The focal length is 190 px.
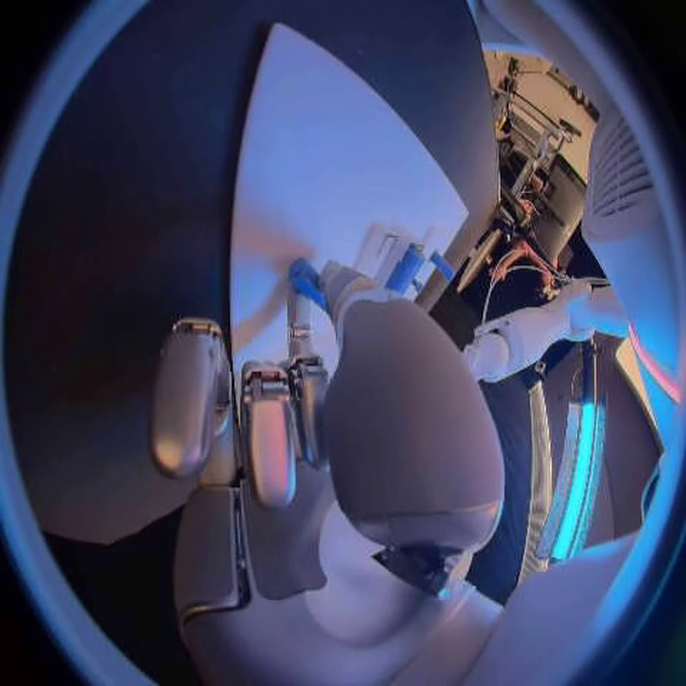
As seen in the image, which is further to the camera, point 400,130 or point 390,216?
point 390,216

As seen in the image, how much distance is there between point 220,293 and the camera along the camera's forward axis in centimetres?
9.7

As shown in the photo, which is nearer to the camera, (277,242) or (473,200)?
(277,242)

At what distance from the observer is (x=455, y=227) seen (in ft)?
0.944

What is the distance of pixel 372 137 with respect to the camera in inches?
3.51

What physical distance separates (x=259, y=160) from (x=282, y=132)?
0.047 ft

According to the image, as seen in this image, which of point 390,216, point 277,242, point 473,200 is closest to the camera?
point 277,242

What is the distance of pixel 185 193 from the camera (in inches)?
2.10

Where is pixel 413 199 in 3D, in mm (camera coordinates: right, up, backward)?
(70, 106, -154)

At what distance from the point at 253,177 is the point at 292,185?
0.068 ft

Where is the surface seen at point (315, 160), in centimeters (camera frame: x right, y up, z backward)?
(-1.2, 7.3, -8.1)

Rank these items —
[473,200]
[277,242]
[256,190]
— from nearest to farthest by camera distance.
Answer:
1. [256,190]
2. [277,242]
3. [473,200]

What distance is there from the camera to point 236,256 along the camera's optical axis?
88 millimetres

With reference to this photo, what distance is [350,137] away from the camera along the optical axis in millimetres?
82

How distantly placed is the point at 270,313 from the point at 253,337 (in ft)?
0.068

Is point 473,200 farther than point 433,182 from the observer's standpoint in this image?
Yes

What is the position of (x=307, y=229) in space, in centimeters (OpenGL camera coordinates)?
(-1.8, 5.4, -10.8)

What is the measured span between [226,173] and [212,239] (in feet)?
0.085

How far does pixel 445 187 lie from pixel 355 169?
0.492ft

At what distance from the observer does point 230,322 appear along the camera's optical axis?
112 millimetres

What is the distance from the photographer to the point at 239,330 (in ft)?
0.397

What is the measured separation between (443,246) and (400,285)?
0.641 ft

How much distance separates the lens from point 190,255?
0.071 meters
